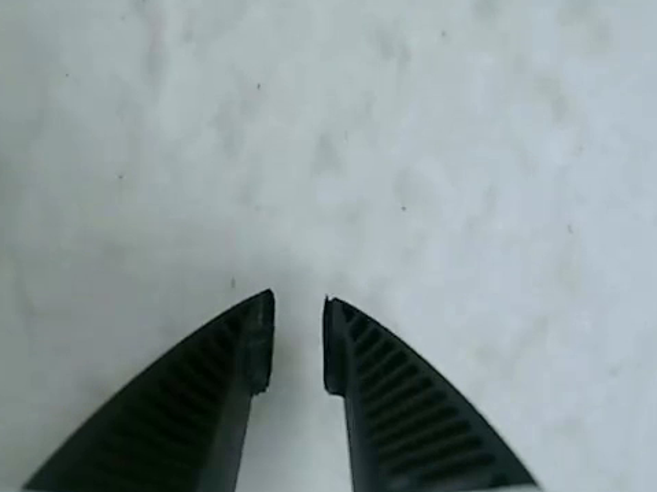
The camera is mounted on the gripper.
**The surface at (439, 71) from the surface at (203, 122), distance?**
~0.065m

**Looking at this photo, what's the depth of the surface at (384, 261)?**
It's 0.163m away.

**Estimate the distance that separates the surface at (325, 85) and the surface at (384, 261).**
About 0.050m apart.

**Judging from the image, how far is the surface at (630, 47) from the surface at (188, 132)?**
About 0.121m, straight-line.

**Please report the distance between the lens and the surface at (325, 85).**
Around 0.166m.

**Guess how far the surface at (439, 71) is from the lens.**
Its depth is about 0.169m.

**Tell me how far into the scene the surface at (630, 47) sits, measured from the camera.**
About 0.169m.

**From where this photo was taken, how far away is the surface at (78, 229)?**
Looks like 0.156m.

